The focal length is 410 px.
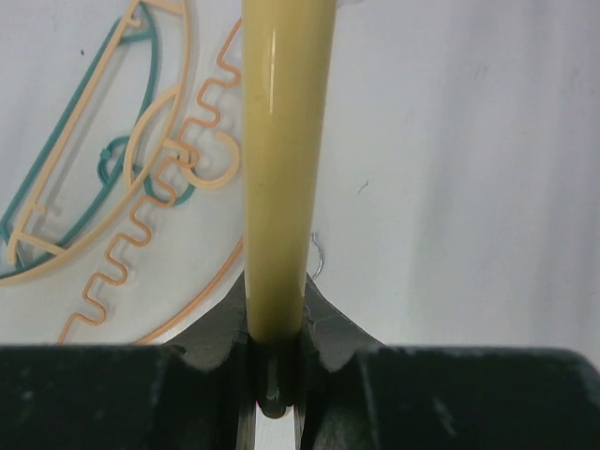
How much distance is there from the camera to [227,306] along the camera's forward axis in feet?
0.332

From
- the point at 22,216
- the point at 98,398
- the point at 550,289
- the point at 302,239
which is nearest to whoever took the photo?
the point at 98,398

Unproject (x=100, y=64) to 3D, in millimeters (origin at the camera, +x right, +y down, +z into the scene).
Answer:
(-231, -186, 456)

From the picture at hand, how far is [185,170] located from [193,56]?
0.462 feet

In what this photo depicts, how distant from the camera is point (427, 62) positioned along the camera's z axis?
17.70 inches

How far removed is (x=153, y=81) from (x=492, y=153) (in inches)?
15.00

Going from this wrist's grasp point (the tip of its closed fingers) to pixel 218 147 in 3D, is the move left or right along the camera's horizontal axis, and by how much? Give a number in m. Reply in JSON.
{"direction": "left", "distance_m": 0.080}

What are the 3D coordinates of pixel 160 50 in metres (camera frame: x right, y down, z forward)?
(-0.164, -0.206, 0.467)

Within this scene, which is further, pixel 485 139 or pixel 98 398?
pixel 485 139

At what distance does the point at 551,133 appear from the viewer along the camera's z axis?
430 mm

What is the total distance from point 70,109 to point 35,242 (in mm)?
160

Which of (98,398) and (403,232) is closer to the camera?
(98,398)

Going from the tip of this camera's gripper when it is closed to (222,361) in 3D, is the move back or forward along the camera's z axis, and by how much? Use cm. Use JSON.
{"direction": "back", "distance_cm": 8.6}

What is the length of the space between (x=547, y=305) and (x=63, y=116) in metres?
0.556

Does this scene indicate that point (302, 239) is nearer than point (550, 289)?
Yes

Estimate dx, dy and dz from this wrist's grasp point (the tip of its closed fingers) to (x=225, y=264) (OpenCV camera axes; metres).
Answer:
(-0.067, 0.024, 0.265)

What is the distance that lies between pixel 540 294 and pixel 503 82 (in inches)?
8.78

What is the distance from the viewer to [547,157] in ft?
1.395

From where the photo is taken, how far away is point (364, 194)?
0.426m

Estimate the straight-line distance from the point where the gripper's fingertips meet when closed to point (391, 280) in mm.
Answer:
281

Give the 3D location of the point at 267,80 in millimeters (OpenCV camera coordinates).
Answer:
(-5, -21, 59)

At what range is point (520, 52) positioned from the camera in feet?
1.467

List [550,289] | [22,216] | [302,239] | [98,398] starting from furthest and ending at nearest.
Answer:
[22,216], [550,289], [302,239], [98,398]

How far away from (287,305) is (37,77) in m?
0.533

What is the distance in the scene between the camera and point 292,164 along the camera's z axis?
66mm

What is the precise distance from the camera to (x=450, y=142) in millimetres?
432

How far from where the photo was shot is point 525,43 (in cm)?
44.9
